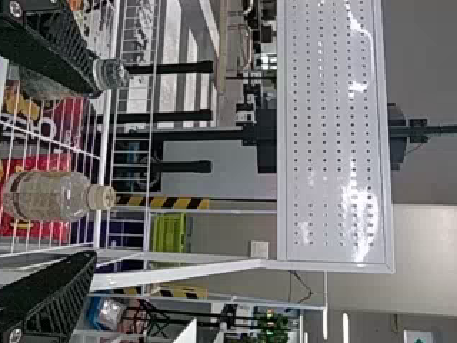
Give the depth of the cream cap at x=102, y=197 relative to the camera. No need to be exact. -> 37 centimetres.
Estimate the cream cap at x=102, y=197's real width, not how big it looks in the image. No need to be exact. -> Around 3 centimetres across.
